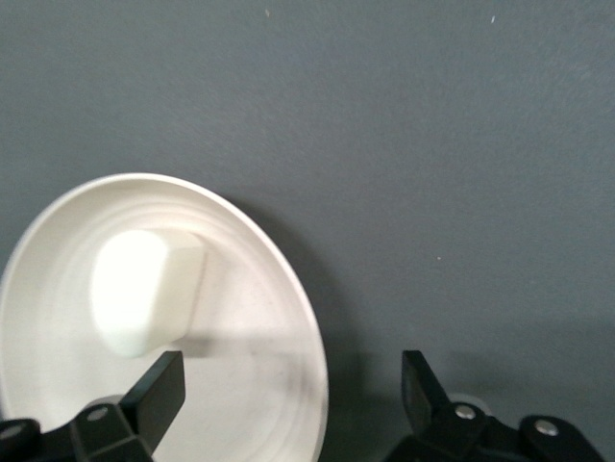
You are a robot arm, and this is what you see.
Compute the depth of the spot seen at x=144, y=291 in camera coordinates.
6.7 in.

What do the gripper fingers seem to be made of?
They seem to be made of black plastic or painted metal, with metal screws.

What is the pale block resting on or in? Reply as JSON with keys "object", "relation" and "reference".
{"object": "pale block", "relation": "in", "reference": "round white dish"}

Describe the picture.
A round white dish holding a pale, smooth block sits on a plain grey surface, with two black gripper fingers at the bottom edge.

